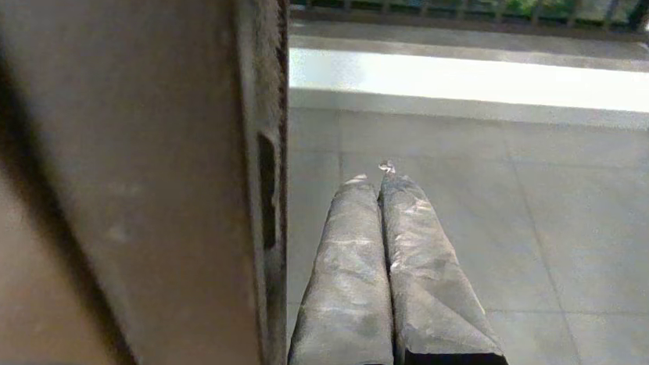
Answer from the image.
[INFO] 3D distance between pixel [422, 160] and pixel [531, 39]: 1.8 ft.
[INFO] true distance pixel [470, 18] to pixel [433, 5]: 0.4 ft.
[INFO] pixel [432, 83] depth: 5.8 ft.
[INFO] pixel [470, 18] camera distance: 5.7 ft.
[INFO] camera range to pixel [531, 39]: 5.7 ft.
[INFO] pixel [422, 160] camera distance: 5.5 ft.
